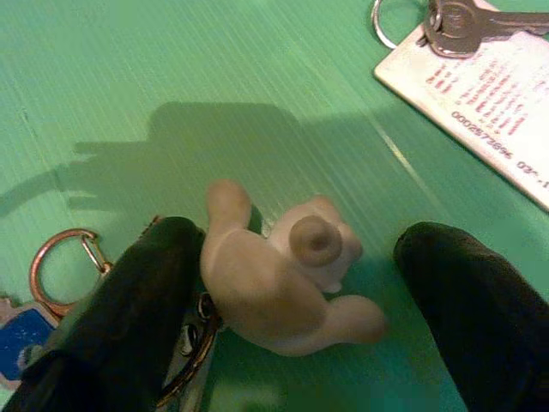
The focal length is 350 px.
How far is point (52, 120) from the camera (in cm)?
12.1
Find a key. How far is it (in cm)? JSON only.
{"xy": [467, 26], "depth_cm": 11.3}
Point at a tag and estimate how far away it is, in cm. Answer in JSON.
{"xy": [489, 98], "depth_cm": 11.2}
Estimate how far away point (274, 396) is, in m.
0.09
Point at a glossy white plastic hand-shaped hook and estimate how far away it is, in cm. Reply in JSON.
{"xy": [266, 283], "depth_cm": 7.7}
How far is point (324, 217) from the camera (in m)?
0.09
